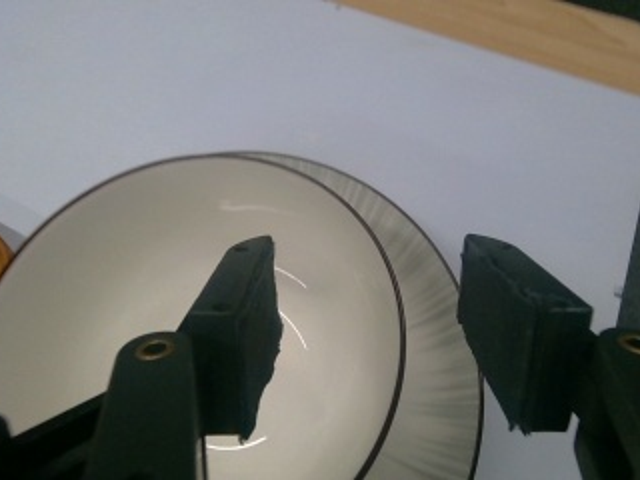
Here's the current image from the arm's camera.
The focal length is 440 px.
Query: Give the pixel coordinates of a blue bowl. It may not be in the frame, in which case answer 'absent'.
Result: absent
Query: Any plate in view? Yes or no?
Result: yes
